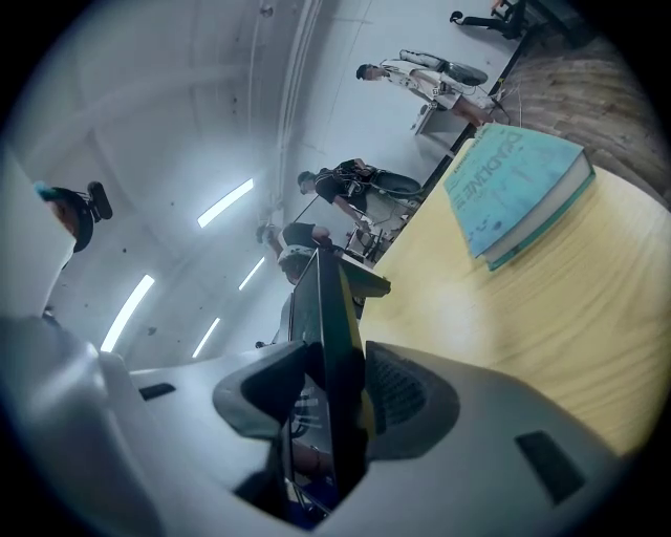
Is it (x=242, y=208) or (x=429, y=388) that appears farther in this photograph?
(x=242, y=208)

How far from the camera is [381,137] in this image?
2199 mm

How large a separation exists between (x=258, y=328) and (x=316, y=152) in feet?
15.880

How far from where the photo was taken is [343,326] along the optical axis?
102 millimetres

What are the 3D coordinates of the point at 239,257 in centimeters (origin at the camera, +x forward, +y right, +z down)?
(399.3, -265.3, -24.4)

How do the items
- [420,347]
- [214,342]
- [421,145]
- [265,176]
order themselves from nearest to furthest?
[420,347], [421,145], [265,176], [214,342]

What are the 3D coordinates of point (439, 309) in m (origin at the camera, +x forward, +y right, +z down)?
(0.221, 0.165, 0.069)

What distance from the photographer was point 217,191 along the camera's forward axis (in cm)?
251.6

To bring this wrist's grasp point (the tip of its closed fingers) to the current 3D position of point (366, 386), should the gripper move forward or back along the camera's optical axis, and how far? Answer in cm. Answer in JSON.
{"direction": "back", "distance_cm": 2.3}

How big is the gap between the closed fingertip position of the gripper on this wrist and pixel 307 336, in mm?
13

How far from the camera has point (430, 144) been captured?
6.354 feet

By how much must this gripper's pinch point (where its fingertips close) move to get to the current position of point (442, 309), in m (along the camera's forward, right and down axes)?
(0.108, 0.174, 0.015)

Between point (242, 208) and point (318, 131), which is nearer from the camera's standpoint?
point (318, 131)

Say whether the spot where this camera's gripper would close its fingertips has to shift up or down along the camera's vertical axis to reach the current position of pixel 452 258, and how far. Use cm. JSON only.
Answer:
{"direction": "up", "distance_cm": 6.7}

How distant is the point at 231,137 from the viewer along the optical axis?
2018 mm

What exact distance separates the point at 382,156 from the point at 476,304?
3.099m

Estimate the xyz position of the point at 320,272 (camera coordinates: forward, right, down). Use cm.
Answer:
(12.1, -1.2, 0.5)

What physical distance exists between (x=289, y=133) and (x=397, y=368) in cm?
357.3

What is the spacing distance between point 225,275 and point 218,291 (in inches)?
21.13

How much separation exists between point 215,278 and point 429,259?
15.343 feet

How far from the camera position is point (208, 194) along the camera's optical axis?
237.5cm

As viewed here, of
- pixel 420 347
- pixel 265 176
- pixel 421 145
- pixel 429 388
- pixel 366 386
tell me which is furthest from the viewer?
pixel 265 176

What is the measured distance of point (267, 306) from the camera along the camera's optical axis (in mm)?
4527

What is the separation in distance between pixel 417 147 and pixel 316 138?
74.91 inches

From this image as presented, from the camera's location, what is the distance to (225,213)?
9.328 ft

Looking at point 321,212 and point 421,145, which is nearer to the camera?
point 421,145

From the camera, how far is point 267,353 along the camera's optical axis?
72mm
